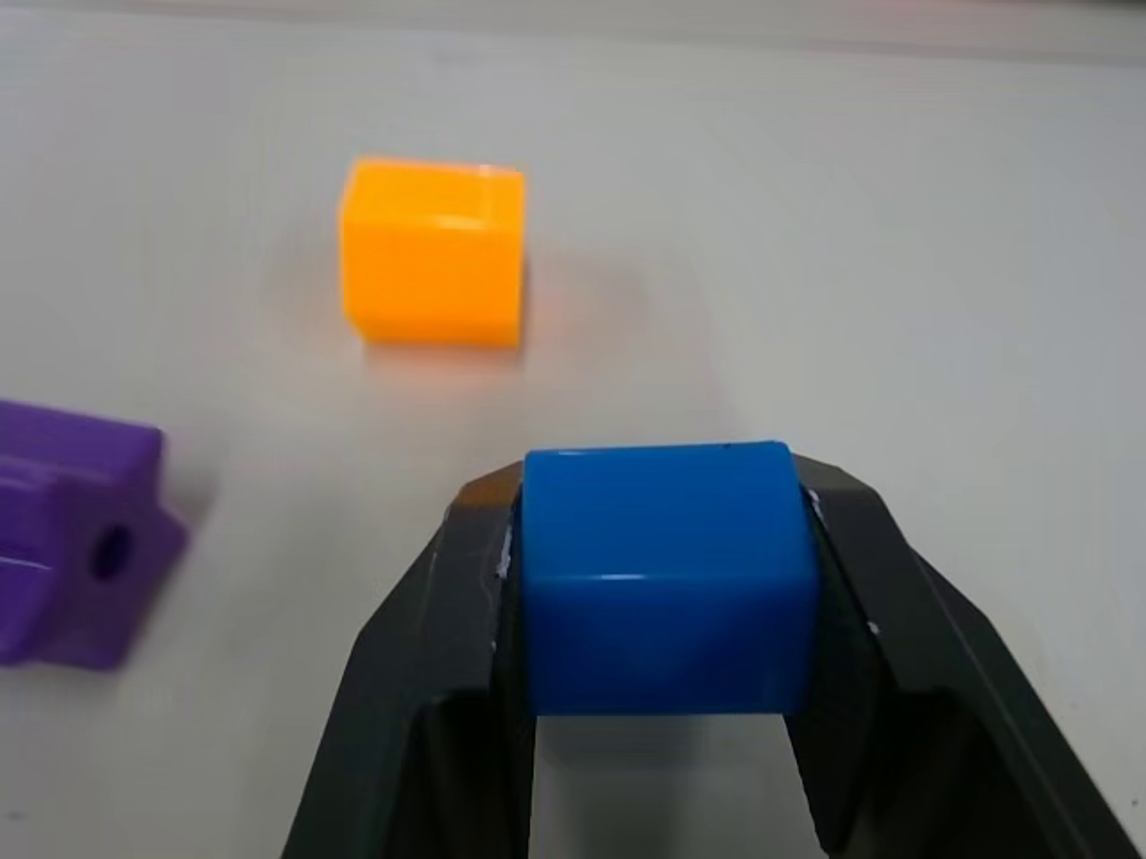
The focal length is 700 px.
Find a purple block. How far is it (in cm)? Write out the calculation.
Position in the image: (90, 541)
Edges: (93, 417), (93, 668)
Apparent span = 668 − 417 = 251 px
Real span ≈ 3.3 cm
Distance from the camera = focal length × real span / apparent span = 700 × 3.3 / 251 = 9.2 cm
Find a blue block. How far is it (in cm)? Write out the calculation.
Position in the image: (670, 580)
Edges: (523, 584), (816, 575)
Apparent span = √((816 − 523)² + (584 − 575)²) = 293 px
Real span ≈ 2.9 cm
Distance from the camera = focal length × real span / apparent span = 700 × 2.9 / 293 = 6.9 cm
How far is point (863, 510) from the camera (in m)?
0.071
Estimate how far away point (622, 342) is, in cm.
14.7
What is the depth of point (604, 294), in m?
0.157
